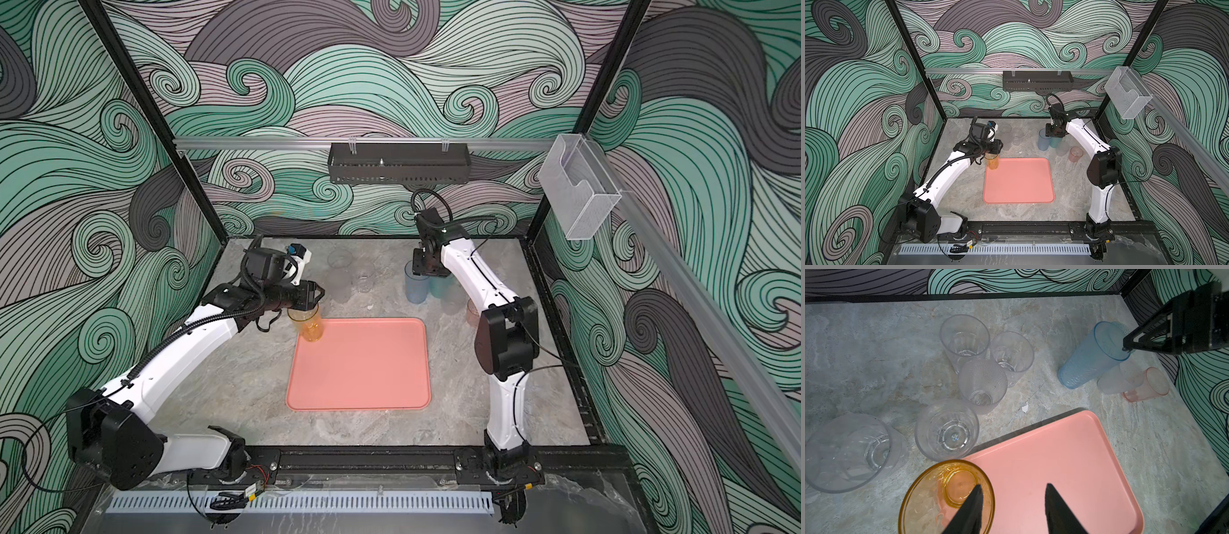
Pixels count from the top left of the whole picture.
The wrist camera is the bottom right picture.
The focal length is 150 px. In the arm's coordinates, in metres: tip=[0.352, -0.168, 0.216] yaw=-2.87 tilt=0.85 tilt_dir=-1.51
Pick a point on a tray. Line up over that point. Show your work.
Tray: pixel (1068, 464)
Where the gripper would land: (988, 470)
Error right in the image ≈ 0.175 m
Error up in the image ≈ 0.010 m
Image right, in the arm's axes = (cos(yaw), sin(yaw)) = (cos(-2.87), sin(-2.87)) = (-0.963, -0.268)
Image up, in the arm's axes = (-sin(yaw), cos(yaw)) = (0.268, -0.963)
Move = error right × image right + error up × image up = 0.175 × (-0.963, -0.268) + 0.010 × (0.268, -0.963) = (-0.166, -0.057) m
New position = tip + move = (0.352, -0.168) + (-0.166, -0.057) = (0.186, -0.225) m
Distance to move = √((-0.166)² + (-0.057)²) = 0.176 m
Lined up before moving (within 0.02 m)? 0.176 ≥ 0.02, so no
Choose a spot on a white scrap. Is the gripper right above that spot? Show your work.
White scrap: pixel (1024, 408)
Where the gripper would land: (988, 470)
Error right in the image ≈ 0.075 m
Error up in the image ≈ 0.123 m
Image right, in the arm's axes = (cos(yaw), sin(yaw)) = (cos(-2.87), sin(-2.87)) = (-0.963, -0.268)
Image up, in the arm's axes = (-sin(yaw), cos(yaw)) = (0.268, -0.963)
Move = error right × image right + error up × image up = 0.075 × (-0.963, -0.268) + 0.123 × (0.268, -0.963) = (-0.039, -0.139) m
New position = tip + move = (0.352, -0.168) + (-0.039, -0.139) = (0.313, -0.307) m
Distance to move = √((-0.039)² + (-0.139)²) = 0.144 m
Lined up (within 0.02 m)? 0.144 ≥ 0.02, so no
